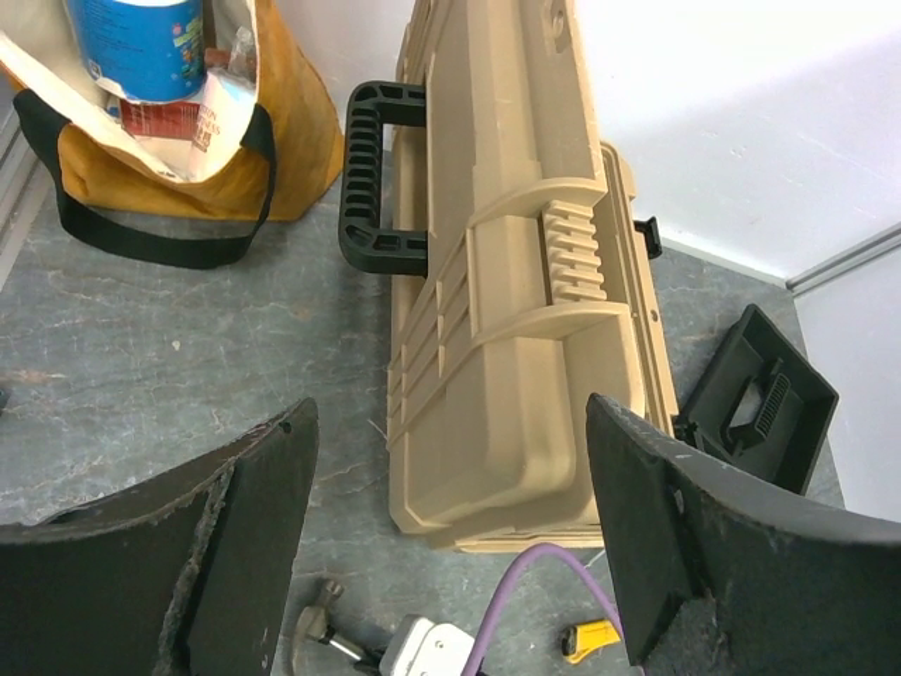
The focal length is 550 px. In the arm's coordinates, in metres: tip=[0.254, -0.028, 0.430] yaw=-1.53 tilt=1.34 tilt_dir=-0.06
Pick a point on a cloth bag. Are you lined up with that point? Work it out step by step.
Cloth bag: pixel (286, 158)
Spot straight below the gripper: (270, 551)
Offset right in the picture ~ -0.048 m, after correcting for the viewing angle (in raw pixels, the point is right of the landing spot)
Offset up in the picture ~ 0.308 m
Picture right, in the arm's axes = (cos(yaw), sin(yaw)) = (cos(-1.53), sin(-1.53)) = (0.041, -0.999)
Picture up, in the arm's axes = (-sin(yaw), cos(yaw)) = (0.999, 0.041)
Move = offset right * picture right + offset up * picture up = -0.048 * (0.041, -0.999) + 0.308 * (0.999, 0.041) = (0.306, 0.061) m
Goal = tip + move = (0.254, -0.028) + (0.306, 0.061) = (0.560, 0.033) m
Length of the move = sqrt(0.306**2 + 0.061**2) = 0.312 m
Lined up (within 0.02 m)? 0.312 >= 0.02, so no
